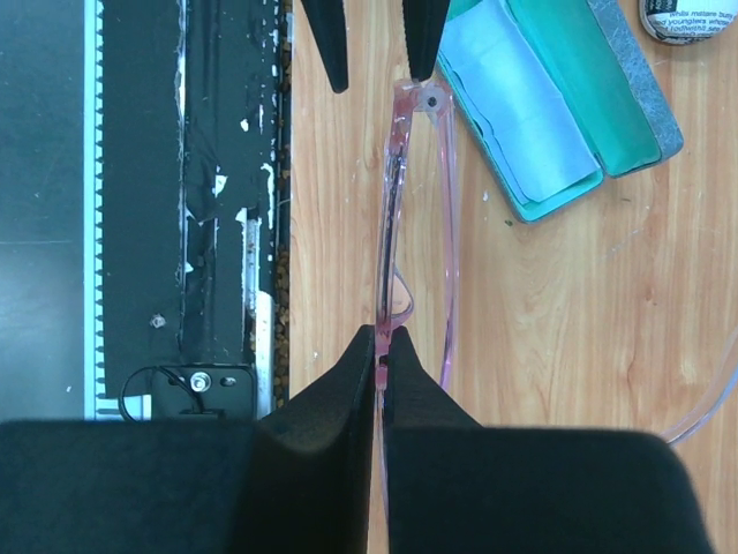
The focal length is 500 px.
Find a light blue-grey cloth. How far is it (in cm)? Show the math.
Location: (509, 97)
Edges: (475, 123), (550, 79)
Apparent size = sqrt((550 - 475)**2 + (123 - 79)**2) = 87 px
True size ~ 5.8 cm
Depth = focal length * true size / apparent size = 500 * 5.8 / 87 = 33.3 cm
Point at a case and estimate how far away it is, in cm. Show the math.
Location: (557, 51)
Edges: (470, 123), (636, 42)
Apparent size = sqrt((636 - 470)**2 + (123 - 42)**2) = 185 px
True size ~ 10.8 cm
Depth = focal length * true size / apparent size = 500 * 10.8 / 185 = 29.2 cm
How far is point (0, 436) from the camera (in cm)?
3.3
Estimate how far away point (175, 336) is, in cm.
34.4
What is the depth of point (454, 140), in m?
0.350
